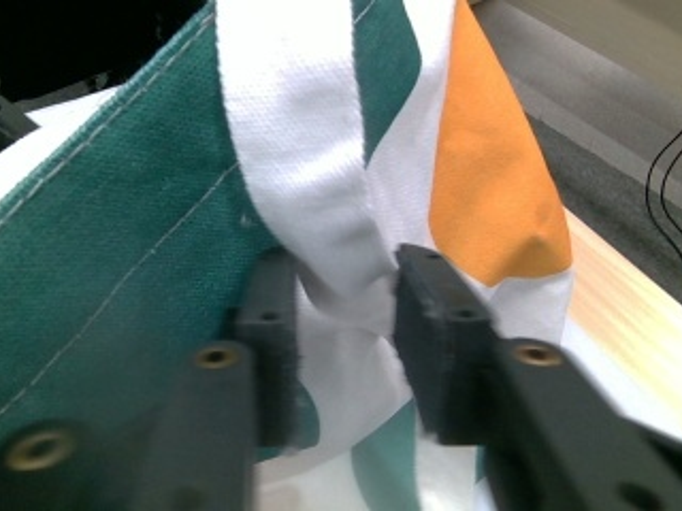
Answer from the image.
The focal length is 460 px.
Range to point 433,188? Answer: Point 433,188 sits 18.5 centimeters from the camera.
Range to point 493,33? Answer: Point 493,33 sits 174.3 centimeters from the camera.
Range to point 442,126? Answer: Point 442,126 sits 18.1 centimeters from the camera.
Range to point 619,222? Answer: Point 619,222 sits 130.8 centimeters from the camera.
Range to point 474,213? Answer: Point 474,213 sits 19.6 centimeters from the camera.
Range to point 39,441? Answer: Point 39,441 sits 5.5 centimeters from the camera.
